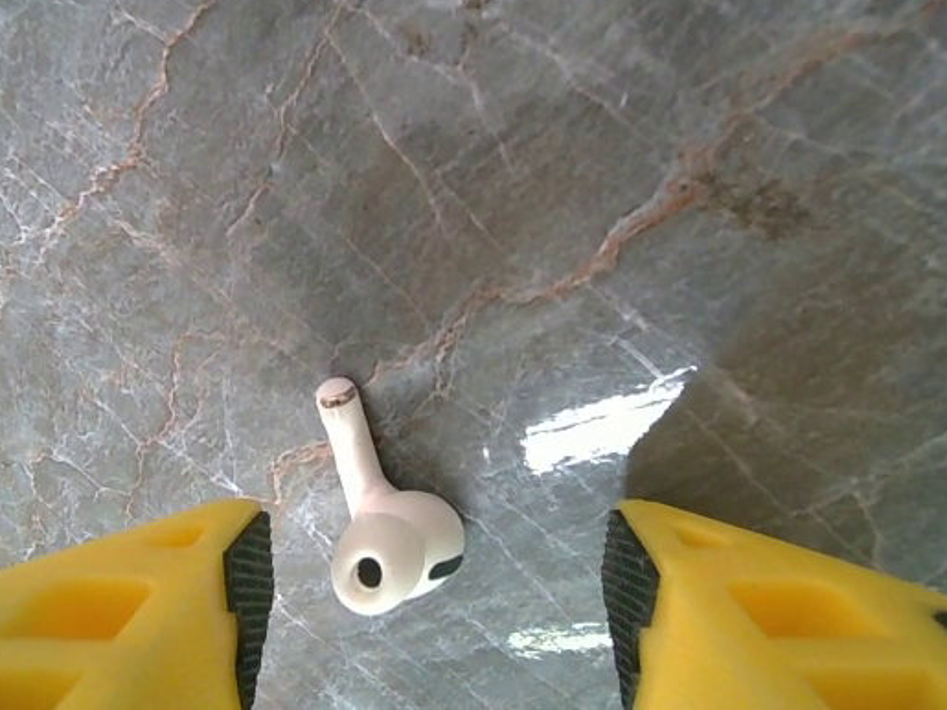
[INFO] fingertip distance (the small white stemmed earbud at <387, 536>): 9 millimetres
